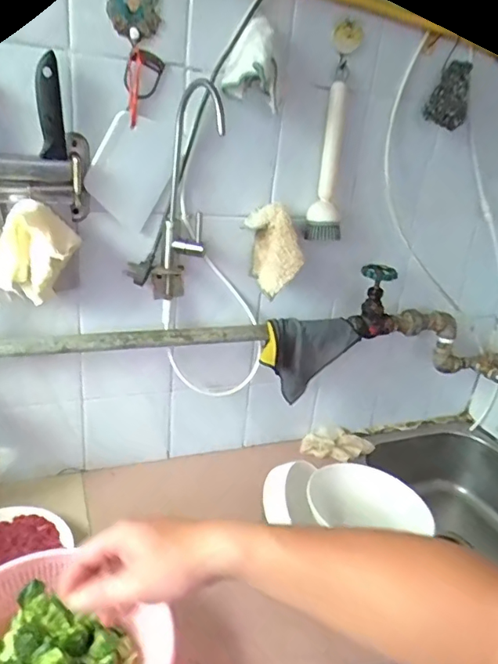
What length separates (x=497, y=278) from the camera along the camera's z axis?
1.035 metres

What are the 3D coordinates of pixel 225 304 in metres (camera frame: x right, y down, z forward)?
(-0.039, -0.047, 0.862)

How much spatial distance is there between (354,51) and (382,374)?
574 mm

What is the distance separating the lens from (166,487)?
2.845 ft

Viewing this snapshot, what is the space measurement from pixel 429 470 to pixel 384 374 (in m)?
0.283

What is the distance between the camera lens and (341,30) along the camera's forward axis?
2.305 feet

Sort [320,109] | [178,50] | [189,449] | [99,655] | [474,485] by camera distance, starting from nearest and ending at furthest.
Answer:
[99,655] → [178,50] → [320,109] → [189,449] → [474,485]

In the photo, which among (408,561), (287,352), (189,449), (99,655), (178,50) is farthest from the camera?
(189,449)

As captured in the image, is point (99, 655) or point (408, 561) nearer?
point (408, 561)

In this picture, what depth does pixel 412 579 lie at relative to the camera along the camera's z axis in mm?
379

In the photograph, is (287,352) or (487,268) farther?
(487,268)

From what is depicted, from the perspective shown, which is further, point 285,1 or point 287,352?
point 287,352

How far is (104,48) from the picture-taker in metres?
0.635

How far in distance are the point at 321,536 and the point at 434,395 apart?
73.1 cm

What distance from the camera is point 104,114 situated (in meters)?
0.671

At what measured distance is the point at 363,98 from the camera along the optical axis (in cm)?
75.4

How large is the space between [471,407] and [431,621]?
34.29 inches

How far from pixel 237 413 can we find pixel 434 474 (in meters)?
0.495

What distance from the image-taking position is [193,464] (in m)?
0.930

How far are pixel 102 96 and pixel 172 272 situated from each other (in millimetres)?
249

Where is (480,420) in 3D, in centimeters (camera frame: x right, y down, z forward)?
(51.2, 19.6, 112.8)

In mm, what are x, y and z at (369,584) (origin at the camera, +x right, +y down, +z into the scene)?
(91, 190, 384)

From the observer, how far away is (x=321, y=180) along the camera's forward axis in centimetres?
79.3
